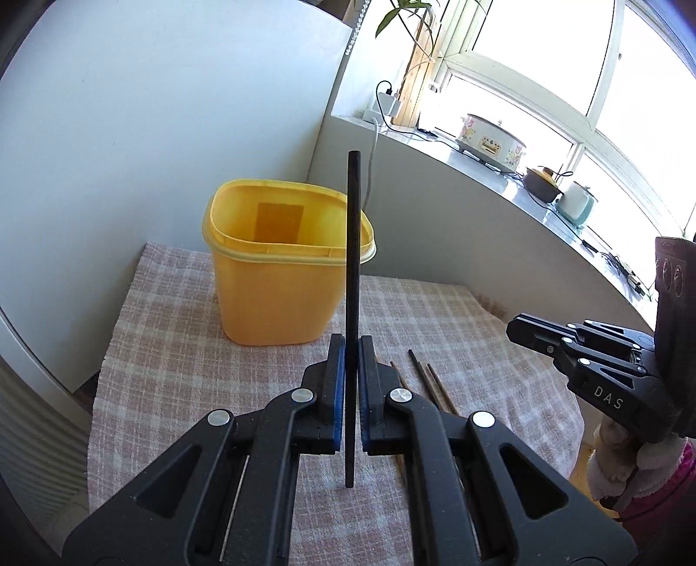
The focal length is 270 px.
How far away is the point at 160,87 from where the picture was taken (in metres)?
0.179

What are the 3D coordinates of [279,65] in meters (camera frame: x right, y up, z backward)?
(-0.101, 0.310, -0.297)

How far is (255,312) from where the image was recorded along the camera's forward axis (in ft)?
0.730

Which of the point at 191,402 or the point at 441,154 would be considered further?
the point at 441,154

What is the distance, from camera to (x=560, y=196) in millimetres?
759

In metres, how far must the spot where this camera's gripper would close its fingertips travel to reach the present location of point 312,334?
0.156

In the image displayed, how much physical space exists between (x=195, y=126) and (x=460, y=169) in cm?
43.7

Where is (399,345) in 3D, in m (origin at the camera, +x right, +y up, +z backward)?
(0.065, -0.089, -0.327)

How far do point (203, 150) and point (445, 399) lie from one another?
17.33 inches

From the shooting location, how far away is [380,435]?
0.063 metres

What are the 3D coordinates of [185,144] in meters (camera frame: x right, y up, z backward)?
(-0.202, 0.163, -0.260)

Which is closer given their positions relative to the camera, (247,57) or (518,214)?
(247,57)

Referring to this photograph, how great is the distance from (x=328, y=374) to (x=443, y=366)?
0.922 ft

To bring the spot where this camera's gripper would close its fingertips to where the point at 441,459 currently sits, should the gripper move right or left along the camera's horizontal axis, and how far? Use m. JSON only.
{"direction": "right", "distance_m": 0.022}

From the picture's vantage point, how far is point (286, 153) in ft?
1.494

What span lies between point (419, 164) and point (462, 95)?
32.57 inches

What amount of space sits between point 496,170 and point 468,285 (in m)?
0.516

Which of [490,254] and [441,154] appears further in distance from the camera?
[441,154]

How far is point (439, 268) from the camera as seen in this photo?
1.700 ft

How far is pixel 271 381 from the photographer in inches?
9.52

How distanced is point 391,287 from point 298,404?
0.350 meters

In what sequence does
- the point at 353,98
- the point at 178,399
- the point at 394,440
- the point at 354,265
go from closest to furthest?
the point at 394,440
the point at 354,265
the point at 178,399
the point at 353,98

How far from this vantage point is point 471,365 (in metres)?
0.335

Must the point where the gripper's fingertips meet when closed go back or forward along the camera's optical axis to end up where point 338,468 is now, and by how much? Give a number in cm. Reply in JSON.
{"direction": "forward", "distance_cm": 6.4}

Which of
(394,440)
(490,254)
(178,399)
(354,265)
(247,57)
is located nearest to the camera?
(394,440)

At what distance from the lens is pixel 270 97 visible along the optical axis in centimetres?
33.1

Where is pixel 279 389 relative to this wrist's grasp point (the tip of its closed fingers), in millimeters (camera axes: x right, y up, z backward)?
(-65, -75, -108)
